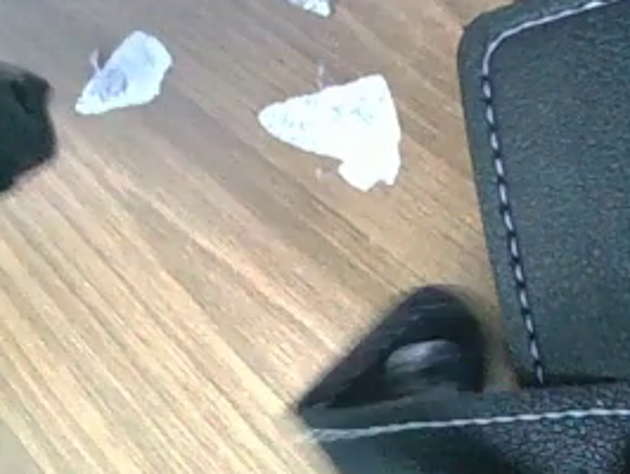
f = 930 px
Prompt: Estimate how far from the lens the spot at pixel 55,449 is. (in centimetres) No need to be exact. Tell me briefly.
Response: The z-distance from the camera to the spot at pixel 55,449 is 23 centimetres.

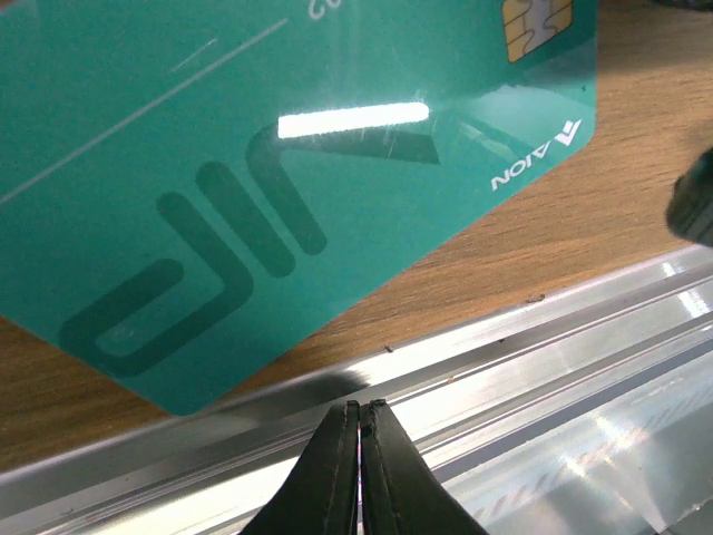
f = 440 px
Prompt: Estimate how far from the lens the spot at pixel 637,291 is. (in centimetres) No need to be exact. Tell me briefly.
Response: The z-distance from the camera to the spot at pixel 637,291 is 12 centimetres.

